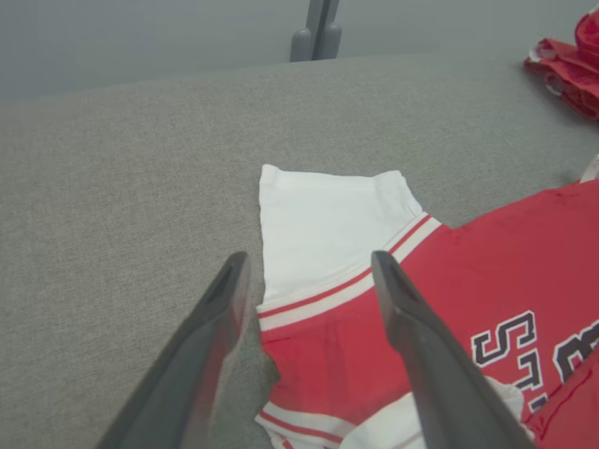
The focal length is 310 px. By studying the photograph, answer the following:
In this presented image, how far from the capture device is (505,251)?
0.246 m

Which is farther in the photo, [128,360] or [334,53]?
[334,53]

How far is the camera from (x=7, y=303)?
0.197 metres

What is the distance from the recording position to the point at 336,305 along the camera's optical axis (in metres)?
0.209

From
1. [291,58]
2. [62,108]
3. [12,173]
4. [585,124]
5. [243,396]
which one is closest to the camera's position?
[243,396]

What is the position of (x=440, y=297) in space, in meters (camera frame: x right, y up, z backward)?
(0.104, -0.054, -0.224)

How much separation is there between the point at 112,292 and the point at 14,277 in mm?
66

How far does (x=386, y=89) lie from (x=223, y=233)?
0.812ft

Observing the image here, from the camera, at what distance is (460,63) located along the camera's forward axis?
399mm

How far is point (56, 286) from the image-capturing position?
204mm

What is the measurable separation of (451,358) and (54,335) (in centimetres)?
22.4

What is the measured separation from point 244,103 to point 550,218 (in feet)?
1.020

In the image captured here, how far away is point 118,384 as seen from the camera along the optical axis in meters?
0.182

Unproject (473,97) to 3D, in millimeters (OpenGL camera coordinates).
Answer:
(209, 152, -353)

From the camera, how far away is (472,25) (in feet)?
2.399

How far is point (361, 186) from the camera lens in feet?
0.851

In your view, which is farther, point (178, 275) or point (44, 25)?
point (44, 25)

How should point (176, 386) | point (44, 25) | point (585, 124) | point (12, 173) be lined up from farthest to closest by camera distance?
point (44, 25)
point (585, 124)
point (12, 173)
point (176, 386)

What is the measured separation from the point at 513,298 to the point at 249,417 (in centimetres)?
21.1

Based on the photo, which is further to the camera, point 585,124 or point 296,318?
point 585,124

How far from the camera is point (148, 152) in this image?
0.861ft

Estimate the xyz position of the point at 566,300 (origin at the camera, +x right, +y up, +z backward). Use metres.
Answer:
(0.223, -0.064, -0.243)

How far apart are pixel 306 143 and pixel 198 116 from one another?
104 millimetres
